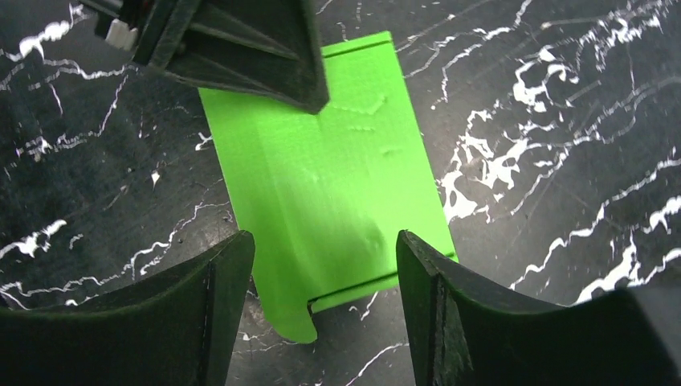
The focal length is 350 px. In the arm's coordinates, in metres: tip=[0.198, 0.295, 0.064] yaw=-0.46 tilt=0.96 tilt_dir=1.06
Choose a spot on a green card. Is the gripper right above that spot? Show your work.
Green card: pixel (329, 178)
Spot straight below the gripper: (320, 236)
Offset right in the picture ≈ 0.005 m
Offset up in the picture ≈ 0.029 m
Picture right, in the arm's axes = (cos(yaw), sin(yaw)) = (cos(-0.46), sin(-0.46)) = (0.896, -0.444)
Picture up, in the arm's axes = (-sin(yaw), cos(yaw)) = (0.444, 0.896)
Move = offset right × picture right + offset up × picture up = 0.005 × (0.896, -0.444) + 0.029 × (0.444, 0.896) = (0.017, 0.024) m
New position = tip + move = (0.198, 0.295) + (0.017, 0.024) = (0.215, 0.319) m
Length of the move = √(0.017² + 0.024²) = 0.029 m
Lined up (within 0.02 m)? 0.029 ≥ 0.02, so no
